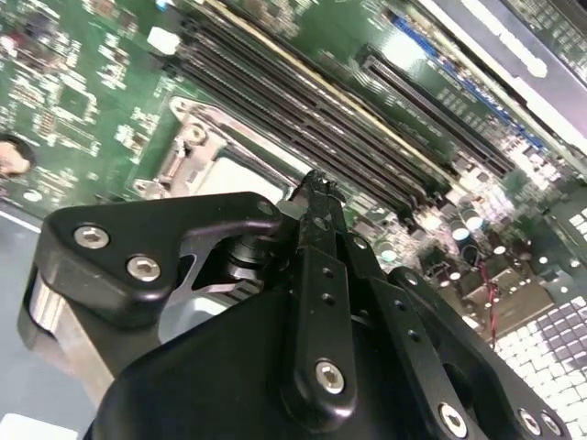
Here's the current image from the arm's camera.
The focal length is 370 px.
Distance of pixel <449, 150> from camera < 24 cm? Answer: yes
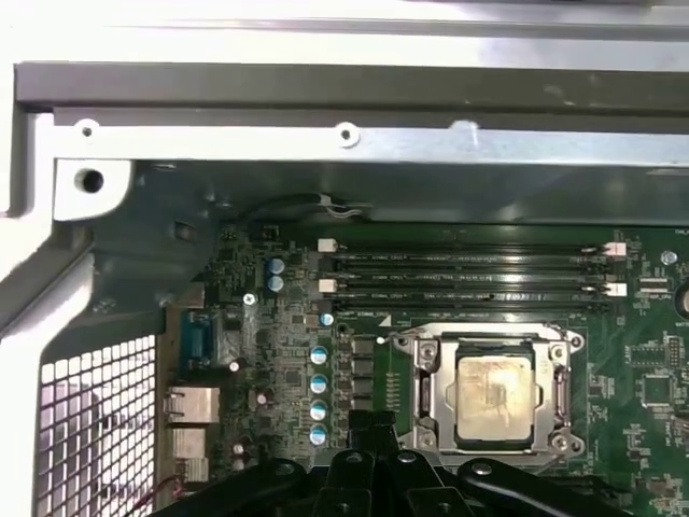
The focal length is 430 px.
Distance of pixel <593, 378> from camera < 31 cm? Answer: yes
